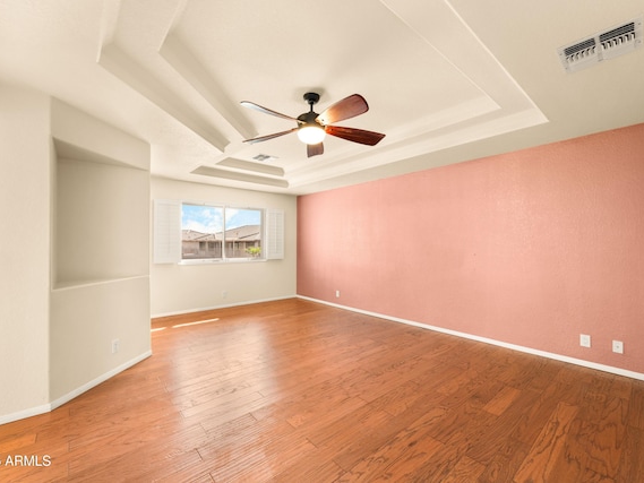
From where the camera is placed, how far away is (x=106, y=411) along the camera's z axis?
7.56ft

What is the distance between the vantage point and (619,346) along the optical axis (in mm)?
2725

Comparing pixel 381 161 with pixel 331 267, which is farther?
pixel 331 267

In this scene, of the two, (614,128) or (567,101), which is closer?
(567,101)

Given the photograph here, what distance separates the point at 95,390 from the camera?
263 centimetres

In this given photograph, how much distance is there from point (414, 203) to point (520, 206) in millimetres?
1474

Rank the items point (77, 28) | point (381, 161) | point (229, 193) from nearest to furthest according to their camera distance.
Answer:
point (77, 28)
point (381, 161)
point (229, 193)

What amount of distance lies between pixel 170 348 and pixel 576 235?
4862mm

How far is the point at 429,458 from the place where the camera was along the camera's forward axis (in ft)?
5.70

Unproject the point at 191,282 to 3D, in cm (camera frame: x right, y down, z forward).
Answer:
(-240, 76, 542)

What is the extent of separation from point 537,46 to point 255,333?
13.8ft

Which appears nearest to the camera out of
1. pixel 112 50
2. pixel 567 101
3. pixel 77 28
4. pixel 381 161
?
pixel 77 28

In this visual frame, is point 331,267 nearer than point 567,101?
No

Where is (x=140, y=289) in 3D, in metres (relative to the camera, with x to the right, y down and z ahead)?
(-2.01, 0.53, 3.28)

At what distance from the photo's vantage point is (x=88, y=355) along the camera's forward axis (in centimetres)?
268

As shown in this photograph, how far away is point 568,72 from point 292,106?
7.27ft

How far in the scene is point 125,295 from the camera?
3.10 meters

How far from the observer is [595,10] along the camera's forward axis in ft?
4.62

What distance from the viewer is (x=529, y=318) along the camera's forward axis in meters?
3.34

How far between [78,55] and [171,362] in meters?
2.85

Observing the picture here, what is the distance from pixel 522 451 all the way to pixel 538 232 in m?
2.43

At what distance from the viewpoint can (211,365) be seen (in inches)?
123

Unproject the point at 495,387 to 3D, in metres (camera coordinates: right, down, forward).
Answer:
(1.58, 1.33, 2.56)
